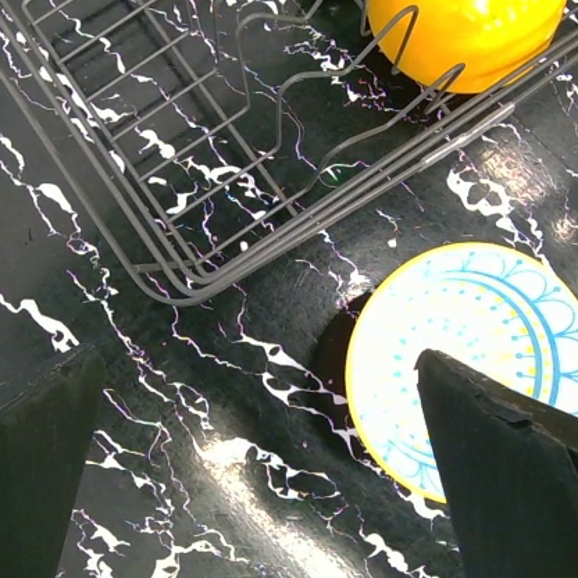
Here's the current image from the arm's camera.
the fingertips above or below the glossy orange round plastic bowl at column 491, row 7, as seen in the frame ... Below
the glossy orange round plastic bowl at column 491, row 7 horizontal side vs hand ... Right
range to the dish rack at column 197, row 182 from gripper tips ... 20.9 cm
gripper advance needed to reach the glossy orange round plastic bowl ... 20.4 cm
